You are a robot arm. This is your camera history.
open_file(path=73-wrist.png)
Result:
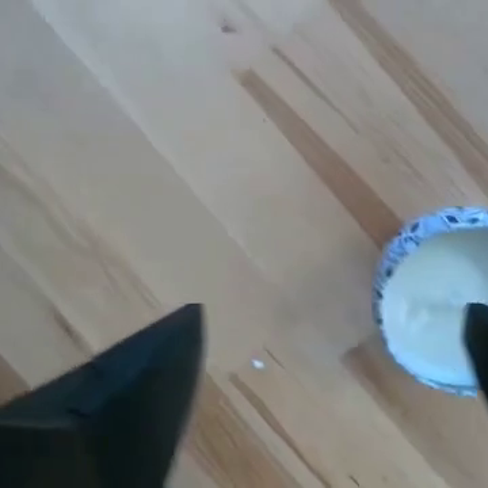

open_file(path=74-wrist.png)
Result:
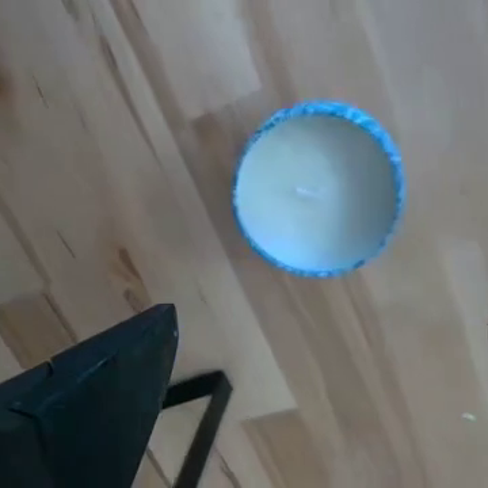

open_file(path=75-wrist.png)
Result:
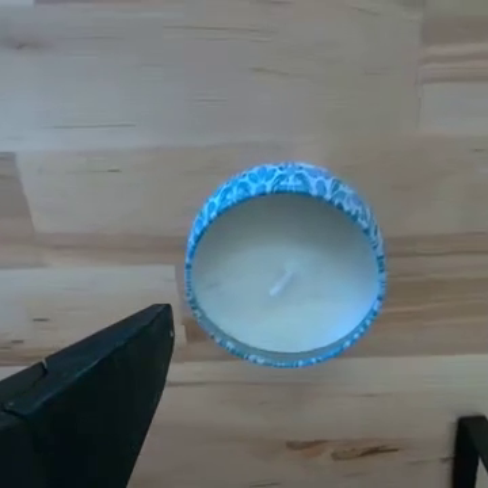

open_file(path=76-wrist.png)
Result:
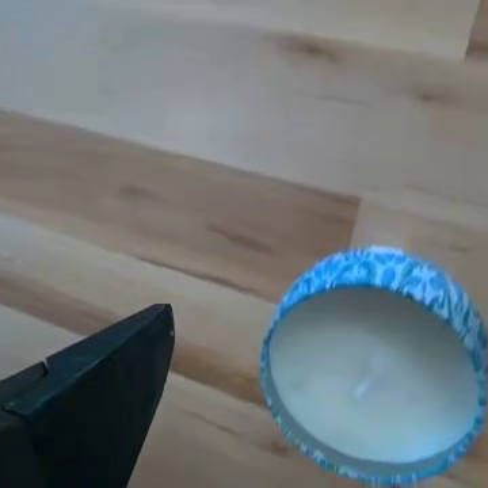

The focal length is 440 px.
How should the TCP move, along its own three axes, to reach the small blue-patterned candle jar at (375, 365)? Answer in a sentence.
Your fingertips get to the small blue-patterned candle jar at (375, 365) if you move the hand 0.3 in right, 0.5 in down and 0.1 in back.
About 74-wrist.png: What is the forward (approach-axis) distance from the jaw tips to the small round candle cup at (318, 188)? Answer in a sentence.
The approach-axis offset between the TCP and the small round candle cup at (318, 188) is 2.4 in.
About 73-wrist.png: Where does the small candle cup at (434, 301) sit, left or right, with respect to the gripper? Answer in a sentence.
Horizontally, the small candle cup at (434, 301) is offset from the gripper to the right.
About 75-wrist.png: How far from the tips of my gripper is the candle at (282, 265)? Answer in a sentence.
The distance from the fingertips to the candle at (282, 265) is 1.4 in.
